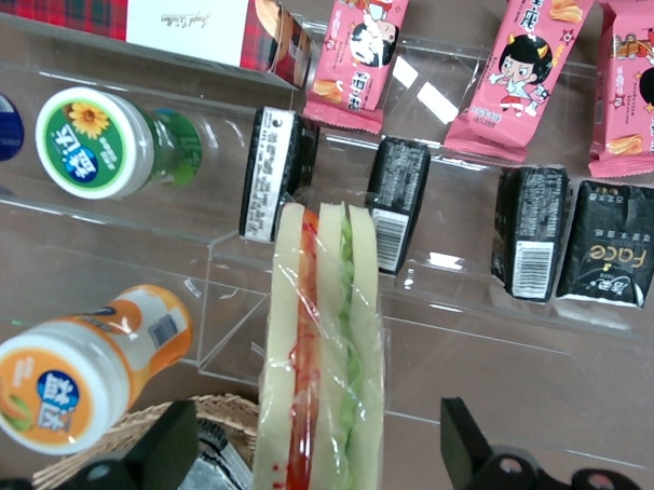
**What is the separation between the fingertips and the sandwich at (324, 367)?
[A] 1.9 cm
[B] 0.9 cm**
[A]

